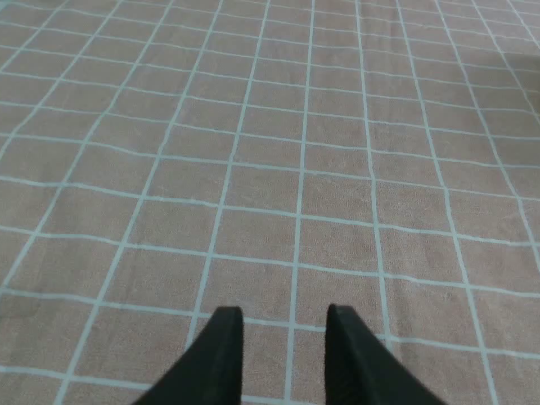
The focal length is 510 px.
The actual distance between the spot at (254,217) and the spot at (390,359) is close to 22 centimeters.
The actual distance between the spot at (451,336) and the spot at (371,381) is close to 19 centimeters.
The actual distance between the spot at (191,387) and the spot at (196,194) is close to 24 centimeters.
The depth of the spot at (196,194) is 32 centimeters.
Relative to the camera, the spot at (254,217) sits at a depth of 30 centimeters.
Looking at the spot at (390,359) and the spot at (268,340), what sits nearer the lens is the spot at (390,359).
